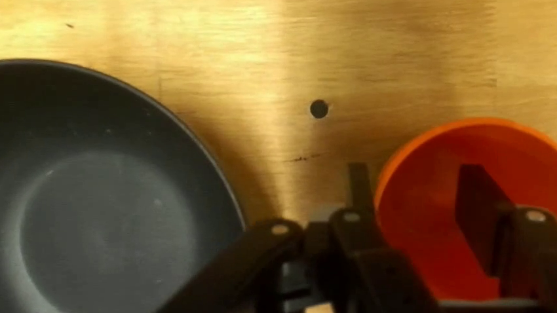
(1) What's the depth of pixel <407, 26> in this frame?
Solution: 242 mm.
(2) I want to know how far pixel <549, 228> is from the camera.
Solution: 115 mm.
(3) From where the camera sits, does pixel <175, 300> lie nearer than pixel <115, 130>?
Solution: Yes.
